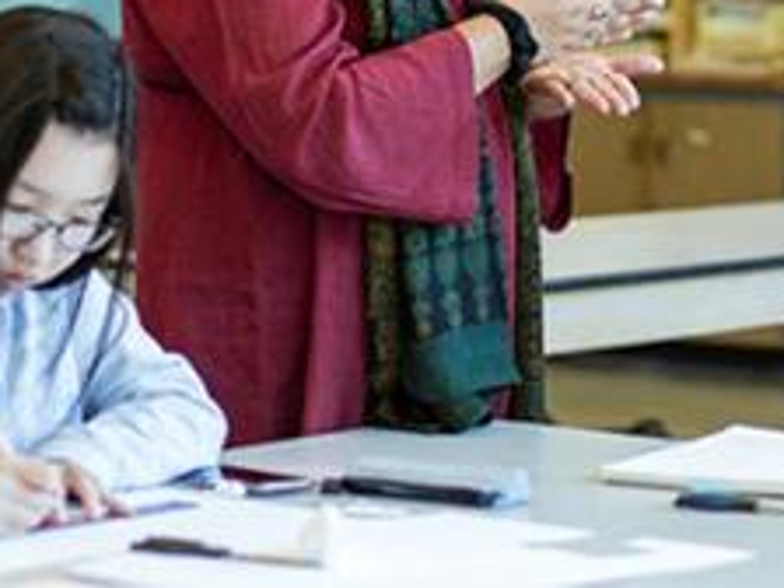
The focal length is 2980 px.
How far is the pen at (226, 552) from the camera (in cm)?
219.5
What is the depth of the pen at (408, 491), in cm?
247.1
